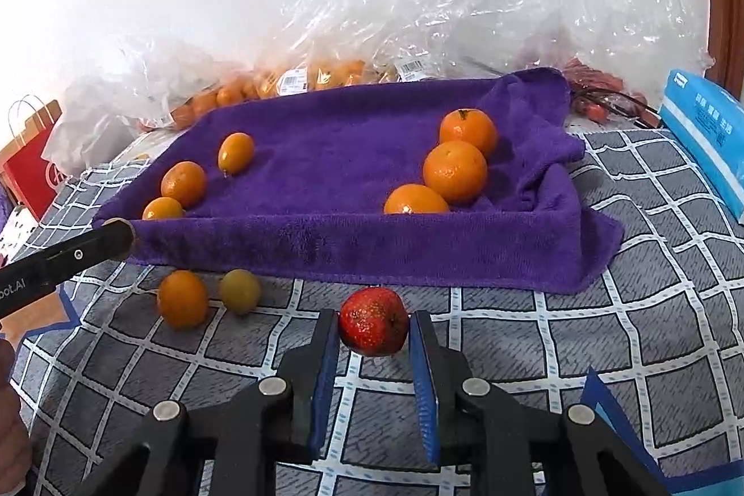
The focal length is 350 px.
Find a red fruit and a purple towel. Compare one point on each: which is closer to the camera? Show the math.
Red fruit: at (372, 316), depth ≈ 11.1 cm
Purple towel: at (325, 198), depth ≈ 24.2 cm
Comparison: 11.1 < 24.2
Answer: red fruit
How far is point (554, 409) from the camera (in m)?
0.112
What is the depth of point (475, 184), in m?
0.200
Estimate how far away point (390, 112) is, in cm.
32.4
